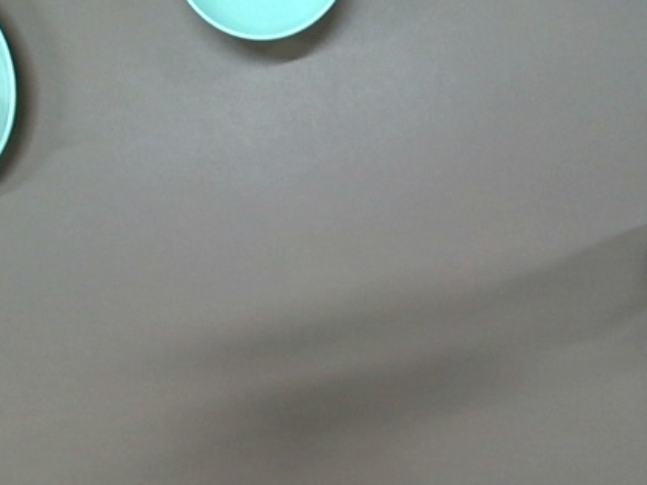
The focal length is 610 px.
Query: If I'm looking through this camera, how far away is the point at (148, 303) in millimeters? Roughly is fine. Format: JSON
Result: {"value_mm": 528}
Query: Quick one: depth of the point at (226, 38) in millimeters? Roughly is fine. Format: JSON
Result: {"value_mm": 506}
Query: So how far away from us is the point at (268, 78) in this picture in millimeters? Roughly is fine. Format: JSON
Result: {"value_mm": 509}
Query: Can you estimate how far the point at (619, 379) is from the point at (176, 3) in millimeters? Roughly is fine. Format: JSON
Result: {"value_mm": 499}
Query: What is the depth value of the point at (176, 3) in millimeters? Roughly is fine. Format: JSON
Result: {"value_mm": 504}
